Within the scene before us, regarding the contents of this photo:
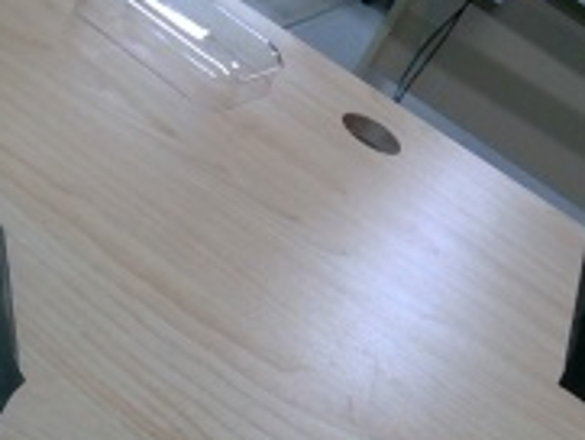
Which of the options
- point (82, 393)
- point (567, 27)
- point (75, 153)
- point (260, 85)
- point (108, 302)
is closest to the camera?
point (82, 393)

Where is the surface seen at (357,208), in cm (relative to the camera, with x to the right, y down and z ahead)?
(3.8, -0.6, 42.5)

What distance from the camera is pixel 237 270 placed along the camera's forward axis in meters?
0.329

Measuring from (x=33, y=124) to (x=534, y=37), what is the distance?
51.35 inches

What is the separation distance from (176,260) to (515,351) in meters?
0.193

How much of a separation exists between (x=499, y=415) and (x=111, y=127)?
245 millimetres

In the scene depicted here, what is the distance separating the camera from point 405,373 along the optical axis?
327 millimetres

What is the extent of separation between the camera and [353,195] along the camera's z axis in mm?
435

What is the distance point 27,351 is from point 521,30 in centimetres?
139.9

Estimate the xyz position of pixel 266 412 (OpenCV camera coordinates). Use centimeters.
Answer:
(-1.0, 7.5, 27.0)

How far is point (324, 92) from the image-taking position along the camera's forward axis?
0.541m

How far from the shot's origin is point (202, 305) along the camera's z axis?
299 mm

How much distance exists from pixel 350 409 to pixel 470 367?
0.089 m

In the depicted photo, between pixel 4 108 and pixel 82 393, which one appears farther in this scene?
pixel 4 108

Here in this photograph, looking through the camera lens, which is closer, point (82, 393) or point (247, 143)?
point (82, 393)

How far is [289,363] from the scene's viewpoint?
296mm

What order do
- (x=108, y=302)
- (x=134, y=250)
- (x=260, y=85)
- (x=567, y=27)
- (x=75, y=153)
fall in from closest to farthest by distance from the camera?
(x=108, y=302), (x=134, y=250), (x=75, y=153), (x=260, y=85), (x=567, y=27)

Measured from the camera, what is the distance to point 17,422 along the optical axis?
0.218 metres

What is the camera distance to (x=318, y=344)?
0.315 m

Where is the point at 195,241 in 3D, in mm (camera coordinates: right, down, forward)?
(-46, 10, 332)

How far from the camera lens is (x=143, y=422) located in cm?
24.0

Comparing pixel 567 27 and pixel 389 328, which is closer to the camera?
pixel 389 328

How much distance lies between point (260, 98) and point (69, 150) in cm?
17.2
